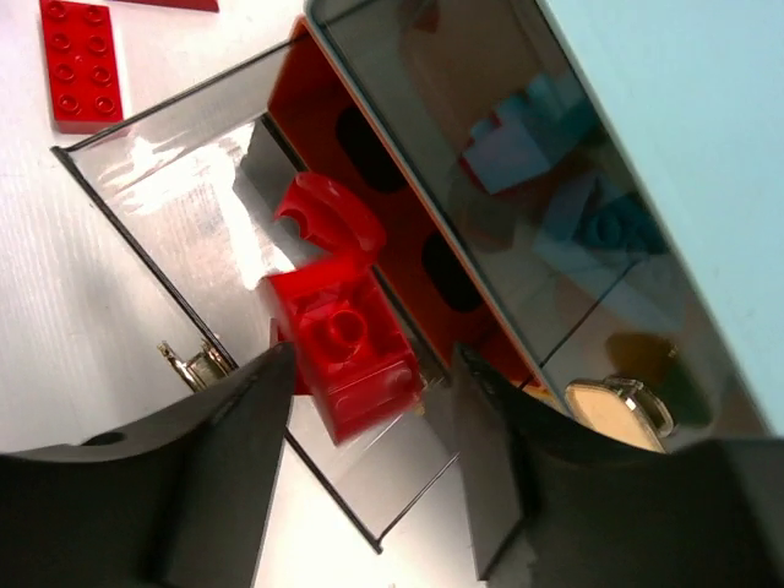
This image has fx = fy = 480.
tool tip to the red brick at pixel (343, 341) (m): 0.012
